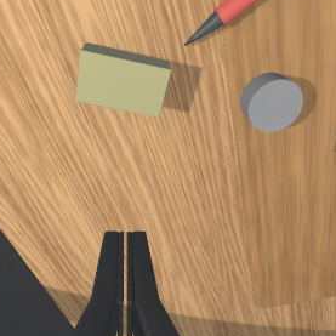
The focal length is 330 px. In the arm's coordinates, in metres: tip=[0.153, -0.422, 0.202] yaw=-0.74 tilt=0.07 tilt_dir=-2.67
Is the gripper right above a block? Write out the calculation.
Block: at (121, 80)
Going straight down, the gripper lands at: (131, 104)
Gap right in the image ~ -0.008 m
Gap up in the image ~ 0.017 m
Image right, in the arm's axes = (cos(yaw), sin(yaw)) = (cos(-0.74), sin(-0.74)) = (0.738, -0.674)
Image up, in the arm's axes = (-sin(yaw), cos(yaw)) = (0.674, 0.738)
Move = gap right * image right + gap up * image up = -0.008 * (0.738, -0.674) + 0.017 * (0.674, 0.738) = (0.006, 0.018) m
New position = tip + move = (0.153, -0.422) + (0.006, 0.018) = (0.159, -0.404) m
Length of the move = sqrt(0.006**2 + 0.018**2) = 0.019 m
Lined up (within 0.02 m)? 0.019 < 0.02, so yes
